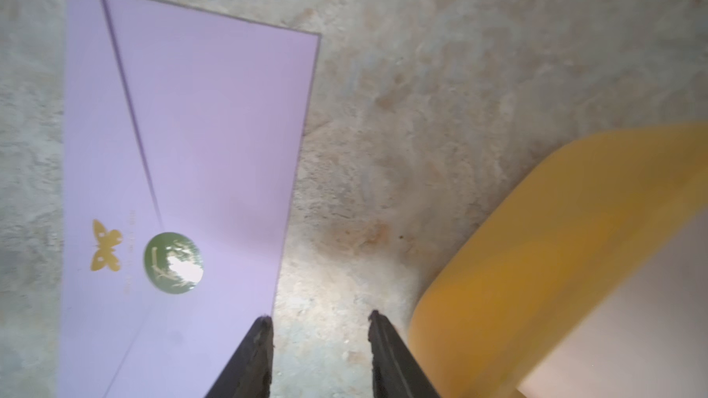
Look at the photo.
**The lilac envelope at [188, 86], left or right of the fingertips, and how much? [centimeters]**
Left by 6.3 cm.

**How much higher or lower than the tool line is the lilac envelope, as seen by the wrist camera? [centimeters]**
Up by 6.8 cm.

**How much further along its pointing direction must the tool tip go to reach the level of the lilac envelope? [centimeters]**
6.4 cm.

